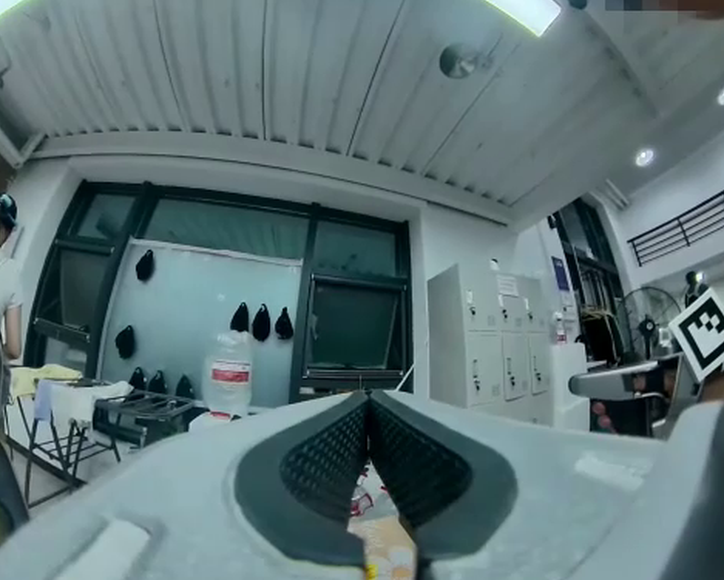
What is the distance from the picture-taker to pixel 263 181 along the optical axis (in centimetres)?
183.0

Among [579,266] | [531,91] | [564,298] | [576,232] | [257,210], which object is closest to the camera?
[531,91]

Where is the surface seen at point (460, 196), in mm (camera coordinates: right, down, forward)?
(1040, -983, 2228)

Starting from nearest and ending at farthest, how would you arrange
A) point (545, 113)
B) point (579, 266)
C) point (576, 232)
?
point (545, 113) → point (579, 266) → point (576, 232)

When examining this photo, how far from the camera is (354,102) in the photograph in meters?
1.419

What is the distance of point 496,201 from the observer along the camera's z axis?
2.398 m

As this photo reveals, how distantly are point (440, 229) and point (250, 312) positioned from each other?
6.055 feet

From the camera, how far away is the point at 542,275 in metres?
2.401

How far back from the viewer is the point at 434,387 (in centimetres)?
156.3

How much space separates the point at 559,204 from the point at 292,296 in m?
2.814

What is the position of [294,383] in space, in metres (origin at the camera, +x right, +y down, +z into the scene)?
(-0.499, 0.689, 1.632)

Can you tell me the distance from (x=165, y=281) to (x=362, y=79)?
2.176 metres

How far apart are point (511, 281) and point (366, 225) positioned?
1.463 metres

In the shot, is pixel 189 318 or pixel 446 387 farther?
pixel 189 318

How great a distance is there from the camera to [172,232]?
1.821 metres

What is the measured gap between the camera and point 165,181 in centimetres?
172.2

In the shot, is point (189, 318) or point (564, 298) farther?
point (564, 298)

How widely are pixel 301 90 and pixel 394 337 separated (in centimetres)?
216.5

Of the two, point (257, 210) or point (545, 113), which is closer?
point (545, 113)

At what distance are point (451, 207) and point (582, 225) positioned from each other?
4.317 metres

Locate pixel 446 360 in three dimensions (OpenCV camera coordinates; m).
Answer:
(0.564, 0.475, 1.477)

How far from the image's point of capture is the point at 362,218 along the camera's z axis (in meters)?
2.299

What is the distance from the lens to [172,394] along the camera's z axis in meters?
1.434
